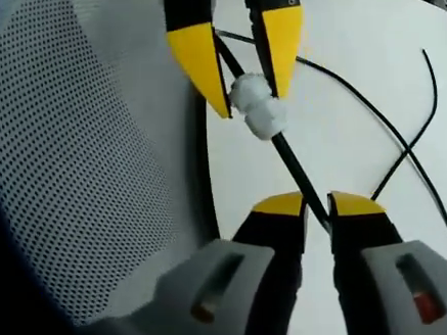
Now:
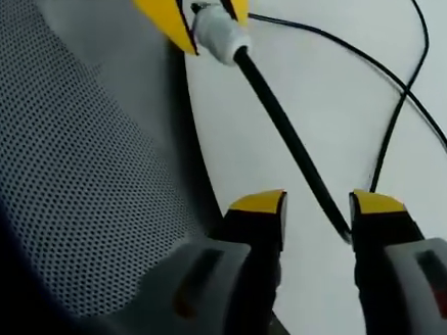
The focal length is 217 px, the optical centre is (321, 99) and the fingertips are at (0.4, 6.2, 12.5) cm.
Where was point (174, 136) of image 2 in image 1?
[181, 153]
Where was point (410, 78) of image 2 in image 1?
[414, 138]
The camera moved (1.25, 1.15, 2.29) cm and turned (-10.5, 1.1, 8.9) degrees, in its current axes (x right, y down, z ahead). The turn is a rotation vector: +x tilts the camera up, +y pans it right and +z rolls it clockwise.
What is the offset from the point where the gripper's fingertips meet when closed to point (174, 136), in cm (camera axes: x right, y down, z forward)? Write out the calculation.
In image 1: (181, 153)
Lens distortion: too large to triangulate
Depth ≈ 18.2 cm
Right of the camera ≈ -15.0 cm
Down from the camera ≈ 3.8 cm
From the fingertips = (right, down, depth) − fingertips = (-15.0, 3.8, 18.2) − (0.4, 6.2, 12.5) = (-15.4, -2.4, 5.7) cm
Between the fingers? no
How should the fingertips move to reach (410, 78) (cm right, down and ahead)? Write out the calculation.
In image 1: (414, 138)
Lens distortion: small
Without the rotation = (414, 138) rotated by (10.5, -1.1, -8.9) degrees = (410, 84)
Shift in y = 84 − 78 = 6 px, too small to triangulate
Depth ≈ 30.5 cm
Right of the camera ≈ 13.4 cm
Down from the camera ≈ -3.2 cm
From the fingertips = (right, down, depth) − fingertips = (13.4, -3.2, 30.5) − (0.4, 6.2, 12.5) = (13.0, -9.4, 18.0) cm
Between the fingers? no
